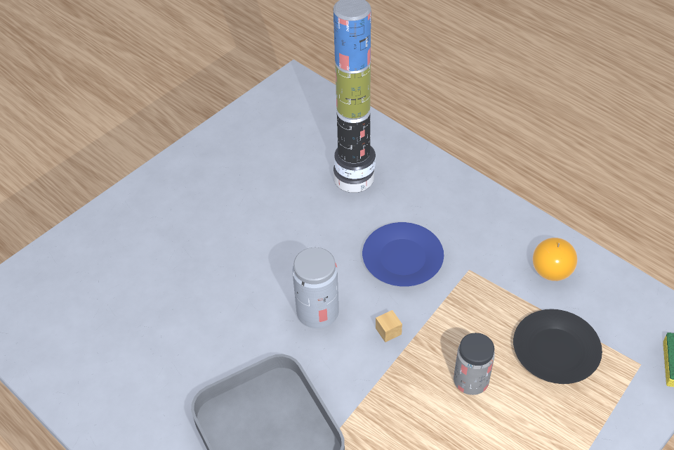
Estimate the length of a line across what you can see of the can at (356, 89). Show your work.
Physical size ≈ 6.3 cm
Opposite edges: (336, 90), (370, 89)
Size in pixels = √((370 − 336)² + (90 − 89)²) = 34 px
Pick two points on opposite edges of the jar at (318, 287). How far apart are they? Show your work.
Physical size ≈ 7.7 cm
Opposite edges: (294, 288), (338, 287)
Size in pixels = √((338 − 294)² + (288 − 287)²) = 44 px
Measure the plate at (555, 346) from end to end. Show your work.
Physical size ≈ 15.5 cm
Opposite edges: (514, 346), (601, 346)
Size in pixels = 601 − 514 = 87 px
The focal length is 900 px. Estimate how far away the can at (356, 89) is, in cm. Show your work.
Depth = focal length × physical size ÷ size in pixels = 900 × 6.3 ÷ 34 = 166.8 cm
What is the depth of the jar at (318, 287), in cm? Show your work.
Depth = focal length × physical size ÷ size in pixels = 900 × 7.7 ÷ 44 = 157.5 cm
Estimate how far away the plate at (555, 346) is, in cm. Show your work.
Depth = focal length × physical size ÷ size in pixels = 900 × 15.5 ÷ 87 = 160.3 cm
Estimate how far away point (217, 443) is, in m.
1.526
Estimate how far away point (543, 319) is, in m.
1.659
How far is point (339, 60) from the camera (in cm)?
164.1
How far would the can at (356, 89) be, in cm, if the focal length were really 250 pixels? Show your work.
Depth = focal length × physical size ÷ size in pixels = 250 × 6.3 ÷ 34 = 46.3 cm
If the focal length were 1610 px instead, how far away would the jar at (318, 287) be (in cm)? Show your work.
Depth = focal length × physical size ÷ size in pixels = 1610 × 7.7 ÷ 44 = 281.8 cm
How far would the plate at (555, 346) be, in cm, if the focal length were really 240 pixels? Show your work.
Depth = focal length × physical size ÷ size in pixels = 240 × 15.5 ÷ 87 = 42.8 cm
